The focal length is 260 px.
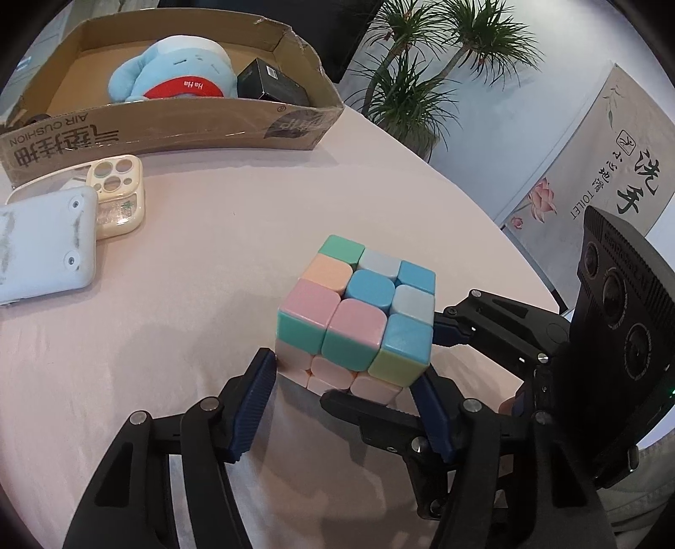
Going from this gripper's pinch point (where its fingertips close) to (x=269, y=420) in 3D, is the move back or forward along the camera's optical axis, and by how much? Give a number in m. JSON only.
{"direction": "back", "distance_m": 0.026}

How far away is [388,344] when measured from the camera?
0.08 metres

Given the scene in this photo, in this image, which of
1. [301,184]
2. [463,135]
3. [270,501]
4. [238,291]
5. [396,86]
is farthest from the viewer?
[463,135]

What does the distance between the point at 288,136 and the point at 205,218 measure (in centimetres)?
15.7

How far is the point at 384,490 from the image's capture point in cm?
10.0

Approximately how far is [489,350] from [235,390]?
0.12 meters

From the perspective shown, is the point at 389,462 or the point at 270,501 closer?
the point at 270,501

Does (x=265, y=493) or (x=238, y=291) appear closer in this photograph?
(x=265, y=493)

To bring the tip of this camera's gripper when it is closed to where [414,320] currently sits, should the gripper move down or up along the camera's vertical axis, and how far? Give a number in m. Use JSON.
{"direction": "up", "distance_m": 0.022}

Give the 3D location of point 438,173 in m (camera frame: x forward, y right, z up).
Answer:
(0.521, 0.228, 0.250)

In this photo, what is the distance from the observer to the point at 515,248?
0.45 m

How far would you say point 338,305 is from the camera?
0.09 m

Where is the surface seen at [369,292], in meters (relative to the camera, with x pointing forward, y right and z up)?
(0.091, 0.011, -0.003)

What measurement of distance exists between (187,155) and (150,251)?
0.13 metres

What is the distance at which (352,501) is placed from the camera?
0.299 ft

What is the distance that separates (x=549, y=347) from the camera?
3.87 inches

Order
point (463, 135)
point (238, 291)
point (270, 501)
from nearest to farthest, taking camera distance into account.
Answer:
point (270, 501) → point (238, 291) → point (463, 135)

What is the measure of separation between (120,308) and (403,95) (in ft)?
4.65

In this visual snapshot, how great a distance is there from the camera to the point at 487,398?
16.6 cm

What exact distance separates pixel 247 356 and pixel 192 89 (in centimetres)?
21.9

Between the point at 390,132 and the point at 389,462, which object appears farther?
the point at 390,132

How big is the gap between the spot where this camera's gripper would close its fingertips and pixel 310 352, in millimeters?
43

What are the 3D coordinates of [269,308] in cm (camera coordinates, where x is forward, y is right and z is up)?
(14.2, -3.8, -1.4)

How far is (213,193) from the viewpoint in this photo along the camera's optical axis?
0.589 feet

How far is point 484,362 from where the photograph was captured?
0.624 ft

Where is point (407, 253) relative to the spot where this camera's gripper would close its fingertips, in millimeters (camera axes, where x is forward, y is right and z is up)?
(108, 66, 64)

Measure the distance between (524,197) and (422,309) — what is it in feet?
5.36
